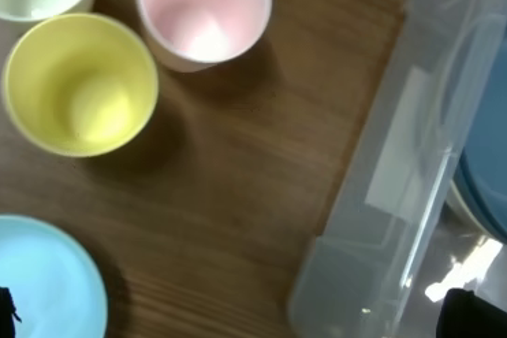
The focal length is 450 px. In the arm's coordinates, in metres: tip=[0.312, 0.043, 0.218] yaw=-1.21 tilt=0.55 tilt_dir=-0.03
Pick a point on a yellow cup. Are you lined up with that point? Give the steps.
Yellow cup: at (81, 74)
Going straight down, the gripper lands at: (154, 213)
Offset right in the picture ~ -0.053 m
Offset up in the picture ~ 0.096 m
Picture right, in the arm's axes = (cos(yaw), sin(yaw)) = (cos(-1.21), sin(-1.21)) = (0.353, -0.936)
Picture up, in the arm's axes = (-sin(yaw), cos(yaw)) = (0.936, 0.353)
Move = offset right * picture right + offset up * picture up = -0.053 * (0.353, -0.936) + 0.096 * (0.936, 0.353) = (0.071, 0.083) m
Goal = tip + move = (0.312, 0.043) + (0.071, 0.083) = (0.383, 0.126) m
Distance to move = sqrt(0.071**2 + 0.083**2) = 0.109 m
Lined up (within 0.02 m)? 0.109 >= 0.02, so no
